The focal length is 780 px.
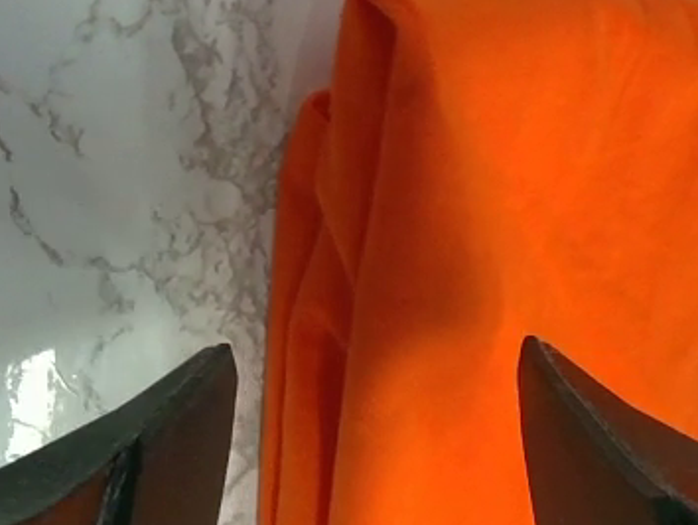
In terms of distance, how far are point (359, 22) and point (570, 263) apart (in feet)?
0.29

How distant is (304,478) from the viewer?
18.5 cm

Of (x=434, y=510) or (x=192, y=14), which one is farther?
(x=434, y=510)

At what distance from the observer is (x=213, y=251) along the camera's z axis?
16.6 centimetres

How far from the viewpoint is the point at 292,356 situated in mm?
174

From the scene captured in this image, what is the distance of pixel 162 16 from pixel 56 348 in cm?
6.6

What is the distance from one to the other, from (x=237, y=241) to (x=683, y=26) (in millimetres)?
129

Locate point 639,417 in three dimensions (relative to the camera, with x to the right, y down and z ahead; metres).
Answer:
(0.040, 0.021, 0.105)

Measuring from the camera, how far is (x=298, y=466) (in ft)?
0.60

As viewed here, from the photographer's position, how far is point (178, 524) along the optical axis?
0.11 meters

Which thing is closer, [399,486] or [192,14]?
[192,14]

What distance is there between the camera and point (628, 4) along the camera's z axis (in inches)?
7.29

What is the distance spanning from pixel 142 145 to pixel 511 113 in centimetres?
7.6

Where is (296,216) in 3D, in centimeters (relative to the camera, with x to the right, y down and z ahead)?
(-1.1, -1.0, 16.8)

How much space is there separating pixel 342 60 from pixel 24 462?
91 millimetres

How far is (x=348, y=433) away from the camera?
16.7 centimetres

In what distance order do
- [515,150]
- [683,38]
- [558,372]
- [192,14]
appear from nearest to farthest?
[558,372] < [192,14] < [515,150] < [683,38]

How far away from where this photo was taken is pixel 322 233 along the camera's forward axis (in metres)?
0.16

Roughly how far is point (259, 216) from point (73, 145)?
4.3 centimetres

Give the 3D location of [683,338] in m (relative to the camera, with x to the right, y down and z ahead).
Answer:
(0.107, 0.024, 0.243)

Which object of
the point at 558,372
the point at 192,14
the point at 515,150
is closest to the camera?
the point at 558,372

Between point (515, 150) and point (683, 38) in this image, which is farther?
point (683, 38)

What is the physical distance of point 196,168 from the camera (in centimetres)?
15.7
